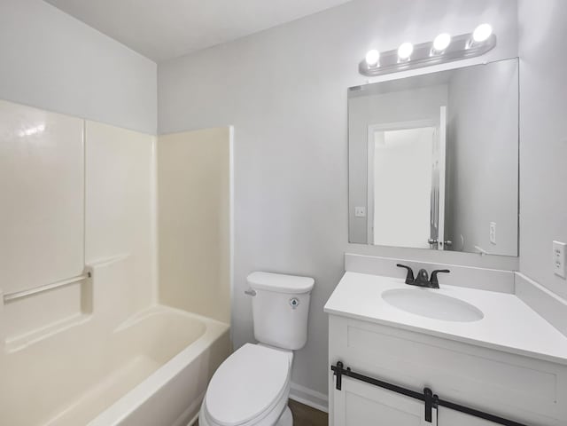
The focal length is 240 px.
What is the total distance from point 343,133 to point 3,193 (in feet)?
6.13

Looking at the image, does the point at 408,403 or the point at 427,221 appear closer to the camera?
the point at 408,403

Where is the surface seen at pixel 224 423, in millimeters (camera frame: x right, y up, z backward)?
(-232, -830, -959)

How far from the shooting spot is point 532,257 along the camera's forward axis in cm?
105

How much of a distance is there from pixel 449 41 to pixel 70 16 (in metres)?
2.25

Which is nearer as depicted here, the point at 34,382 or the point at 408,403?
the point at 408,403

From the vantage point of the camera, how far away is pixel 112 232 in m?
1.78

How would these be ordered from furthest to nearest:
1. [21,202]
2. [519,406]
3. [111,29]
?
[111,29] > [21,202] > [519,406]

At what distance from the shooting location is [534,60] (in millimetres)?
1027

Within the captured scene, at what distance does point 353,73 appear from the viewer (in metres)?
1.45

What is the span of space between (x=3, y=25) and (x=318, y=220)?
2024 millimetres

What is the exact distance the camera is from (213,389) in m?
1.13

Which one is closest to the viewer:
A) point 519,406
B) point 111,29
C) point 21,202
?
point 519,406

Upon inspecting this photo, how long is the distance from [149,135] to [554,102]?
2441 mm

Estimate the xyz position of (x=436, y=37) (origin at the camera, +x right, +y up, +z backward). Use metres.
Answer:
(0.79, 0.91, -1.26)

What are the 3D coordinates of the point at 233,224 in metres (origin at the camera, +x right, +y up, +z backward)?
(-0.37, -0.09, -1.81)

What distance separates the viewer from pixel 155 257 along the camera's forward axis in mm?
2102

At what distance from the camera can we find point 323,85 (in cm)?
152

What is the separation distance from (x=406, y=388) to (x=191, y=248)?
1624 mm

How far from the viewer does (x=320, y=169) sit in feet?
5.06

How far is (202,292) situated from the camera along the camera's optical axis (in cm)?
191

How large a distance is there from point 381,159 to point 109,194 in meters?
1.86
